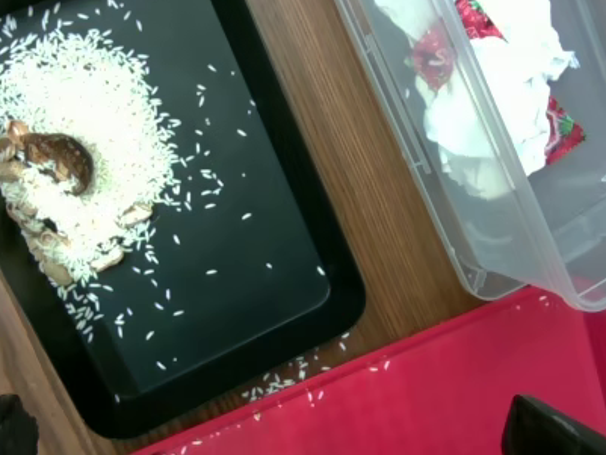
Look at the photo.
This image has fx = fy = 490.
Hand cam up/down from the gripper's centerline for the red tray near column 371, row 443	Down.
depth to the black tray near column 263, row 313	34.0 centimeters.
hand lateral shift for the red tray near column 371, row 443	Right: 7.6 centimeters.
fingertips to the red tray near column 371, row 443 along approach axis	19.3 centimeters.
the black tray near column 263, row 313 offset from gripper (L/R)	Left: 0.4 centimeters.
